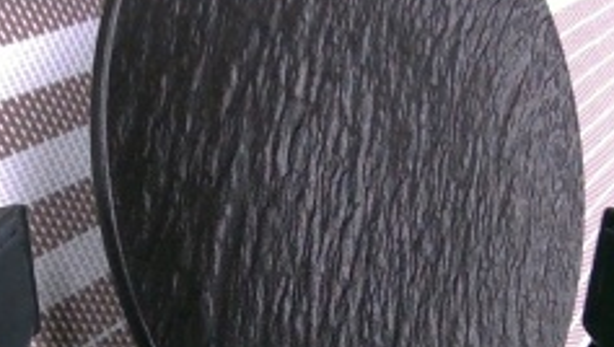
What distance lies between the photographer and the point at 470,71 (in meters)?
0.217

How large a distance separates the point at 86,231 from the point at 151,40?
0.151 ft

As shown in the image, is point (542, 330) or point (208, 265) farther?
point (542, 330)

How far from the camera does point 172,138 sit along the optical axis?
0.401 ft

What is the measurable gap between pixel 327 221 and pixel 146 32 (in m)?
0.075

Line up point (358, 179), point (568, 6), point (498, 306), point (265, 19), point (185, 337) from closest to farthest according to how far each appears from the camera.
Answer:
point (185, 337)
point (265, 19)
point (358, 179)
point (498, 306)
point (568, 6)

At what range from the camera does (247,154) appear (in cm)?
14.3

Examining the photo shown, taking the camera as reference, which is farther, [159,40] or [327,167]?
[327,167]

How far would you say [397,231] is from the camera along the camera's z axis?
0.185 metres

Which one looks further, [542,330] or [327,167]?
[542,330]

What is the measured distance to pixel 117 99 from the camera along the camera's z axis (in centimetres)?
10.8

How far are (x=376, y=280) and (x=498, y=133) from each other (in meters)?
0.087

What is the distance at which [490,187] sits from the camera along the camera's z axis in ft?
0.723

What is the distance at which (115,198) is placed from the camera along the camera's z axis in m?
0.105

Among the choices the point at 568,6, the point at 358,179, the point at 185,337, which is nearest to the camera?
the point at 185,337

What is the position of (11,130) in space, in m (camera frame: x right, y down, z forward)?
(-0.064, -0.009, 0.117)

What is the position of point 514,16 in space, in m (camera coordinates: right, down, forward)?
(0.080, -0.061, 0.227)

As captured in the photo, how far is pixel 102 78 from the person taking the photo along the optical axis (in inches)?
4.16

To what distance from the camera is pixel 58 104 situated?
124 millimetres

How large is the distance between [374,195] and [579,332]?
0.162 meters

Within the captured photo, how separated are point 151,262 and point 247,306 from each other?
3.2 centimetres

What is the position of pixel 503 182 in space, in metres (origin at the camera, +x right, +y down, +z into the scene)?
(0.075, 0.004, 0.224)

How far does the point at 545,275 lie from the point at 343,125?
113 mm
